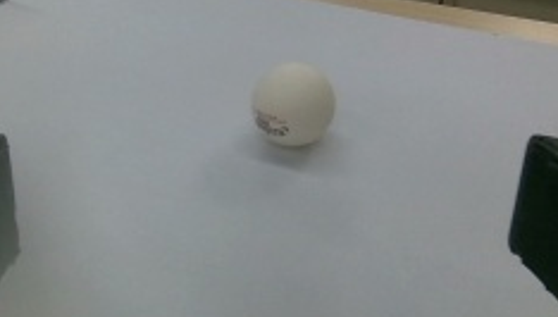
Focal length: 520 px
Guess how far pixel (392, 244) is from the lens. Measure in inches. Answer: 8.3 in or so.
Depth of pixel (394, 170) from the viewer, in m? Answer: Close to 0.250 m.
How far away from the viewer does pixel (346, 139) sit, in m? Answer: Roughly 0.268 m.
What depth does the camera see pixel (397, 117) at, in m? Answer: It's about 0.288 m away.
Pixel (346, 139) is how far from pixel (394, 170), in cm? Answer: Somewhere around 3.0 cm.
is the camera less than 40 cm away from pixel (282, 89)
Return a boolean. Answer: True
